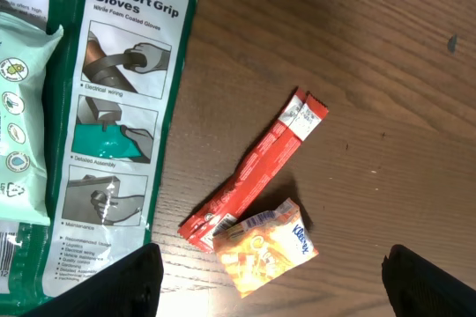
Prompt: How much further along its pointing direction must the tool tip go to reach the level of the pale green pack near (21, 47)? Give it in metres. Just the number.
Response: 0.10

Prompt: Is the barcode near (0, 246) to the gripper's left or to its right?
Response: left

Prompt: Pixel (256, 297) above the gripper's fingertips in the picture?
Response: no

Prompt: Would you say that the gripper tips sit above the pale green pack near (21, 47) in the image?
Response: no

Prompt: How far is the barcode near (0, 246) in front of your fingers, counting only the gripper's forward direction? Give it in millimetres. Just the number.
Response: 73

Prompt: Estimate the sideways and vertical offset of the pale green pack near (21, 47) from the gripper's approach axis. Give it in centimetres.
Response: left: 14; up: 6

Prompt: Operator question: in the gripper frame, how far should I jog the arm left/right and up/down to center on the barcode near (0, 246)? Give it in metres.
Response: left: 0.18; down: 0.06

